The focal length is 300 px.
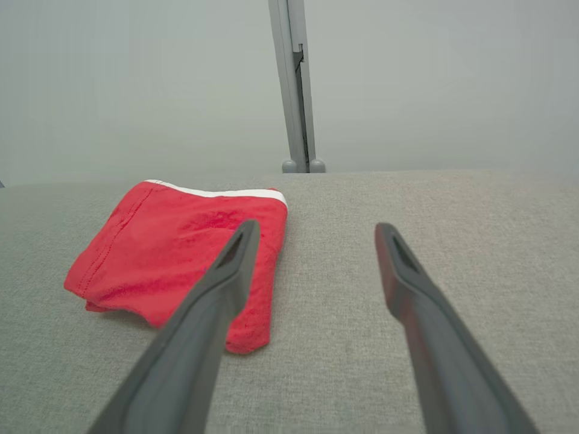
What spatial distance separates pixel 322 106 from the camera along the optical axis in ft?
2.14

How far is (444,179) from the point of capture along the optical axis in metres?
0.38

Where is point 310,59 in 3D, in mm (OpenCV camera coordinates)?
(43, -325, 600)

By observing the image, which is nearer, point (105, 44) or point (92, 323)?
point (92, 323)

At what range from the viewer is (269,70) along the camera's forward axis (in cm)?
63.0

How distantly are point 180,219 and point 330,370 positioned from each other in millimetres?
176

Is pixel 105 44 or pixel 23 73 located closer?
pixel 105 44

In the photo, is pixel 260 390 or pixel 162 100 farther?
pixel 162 100

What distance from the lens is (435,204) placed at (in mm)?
331

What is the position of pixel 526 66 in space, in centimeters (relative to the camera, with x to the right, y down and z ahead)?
(46.0, -29.5, 51.3)

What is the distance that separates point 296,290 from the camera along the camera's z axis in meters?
0.26

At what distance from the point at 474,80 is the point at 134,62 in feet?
2.39

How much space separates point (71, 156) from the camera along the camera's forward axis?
0.88 meters

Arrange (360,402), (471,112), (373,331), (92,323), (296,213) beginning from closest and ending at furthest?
(360,402) → (373,331) → (92,323) → (296,213) → (471,112)

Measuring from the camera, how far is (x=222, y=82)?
66.5cm

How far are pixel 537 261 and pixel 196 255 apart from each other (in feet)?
0.99

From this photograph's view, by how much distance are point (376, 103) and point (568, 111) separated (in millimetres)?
399

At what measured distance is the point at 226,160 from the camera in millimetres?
781

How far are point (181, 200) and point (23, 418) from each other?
19.7 centimetres

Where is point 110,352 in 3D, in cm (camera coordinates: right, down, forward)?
(-13.6, 10.3, 23.7)

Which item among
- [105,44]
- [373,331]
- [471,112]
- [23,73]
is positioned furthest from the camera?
[23,73]

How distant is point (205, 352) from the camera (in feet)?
0.22

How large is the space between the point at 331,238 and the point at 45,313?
0.27 m
